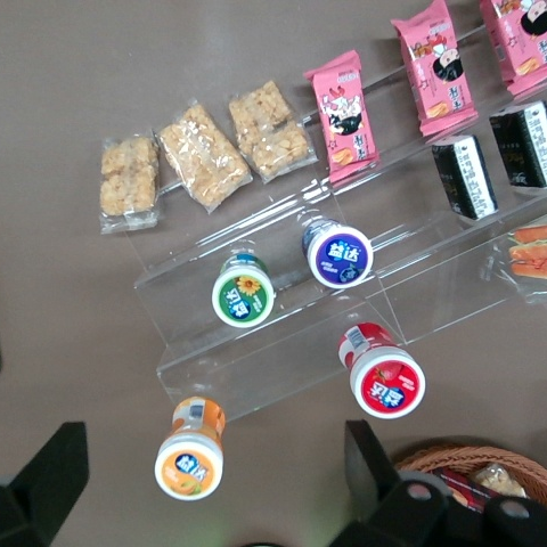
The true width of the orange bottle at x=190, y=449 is 5 cm.
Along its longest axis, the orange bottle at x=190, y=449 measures 9 cm.
